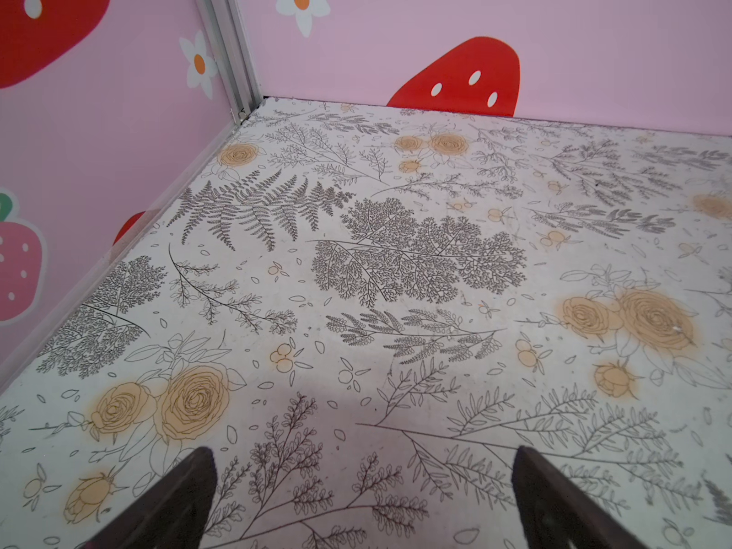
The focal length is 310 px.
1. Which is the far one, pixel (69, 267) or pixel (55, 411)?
pixel (69, 267)
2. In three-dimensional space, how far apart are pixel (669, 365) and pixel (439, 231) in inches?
6.2
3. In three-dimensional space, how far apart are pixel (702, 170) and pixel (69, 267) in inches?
22.0
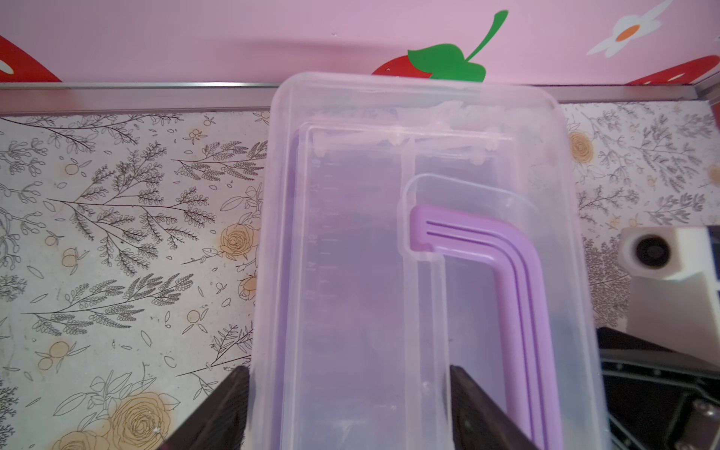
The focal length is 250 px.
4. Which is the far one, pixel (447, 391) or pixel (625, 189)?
pixel (625, 189)
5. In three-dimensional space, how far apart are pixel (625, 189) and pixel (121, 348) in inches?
21.2
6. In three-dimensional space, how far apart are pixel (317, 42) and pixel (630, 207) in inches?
15.7
